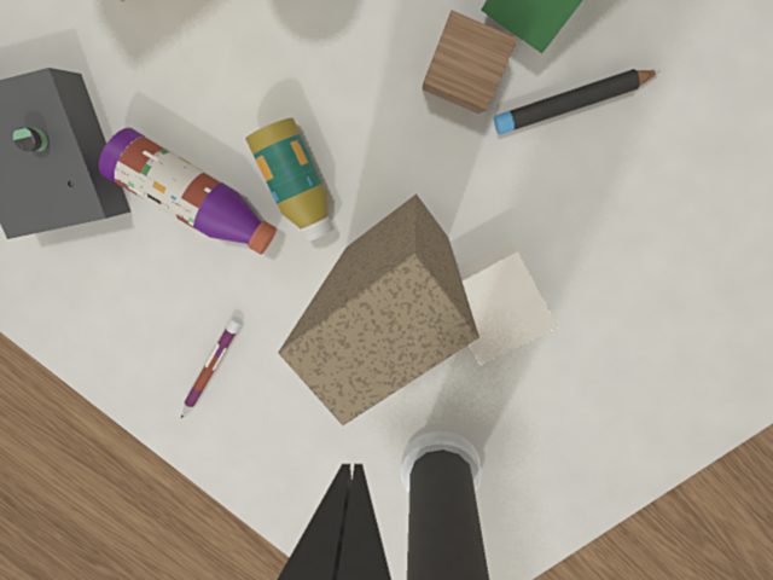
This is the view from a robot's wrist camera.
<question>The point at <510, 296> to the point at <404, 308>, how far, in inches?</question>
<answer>9</answer>
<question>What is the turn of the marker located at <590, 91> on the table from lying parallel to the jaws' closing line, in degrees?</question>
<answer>18</answer>
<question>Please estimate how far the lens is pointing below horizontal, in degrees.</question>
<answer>72</answer>
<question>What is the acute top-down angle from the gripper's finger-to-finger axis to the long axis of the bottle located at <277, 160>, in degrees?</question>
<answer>66</answer>
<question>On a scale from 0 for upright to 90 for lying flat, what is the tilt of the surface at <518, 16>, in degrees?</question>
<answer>53</answer>
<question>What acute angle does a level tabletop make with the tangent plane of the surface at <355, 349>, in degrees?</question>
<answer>0</answer>
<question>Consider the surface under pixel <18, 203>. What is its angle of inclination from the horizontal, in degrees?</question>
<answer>0</answer>
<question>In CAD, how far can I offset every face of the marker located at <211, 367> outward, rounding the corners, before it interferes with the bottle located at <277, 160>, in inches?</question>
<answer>5</answer>
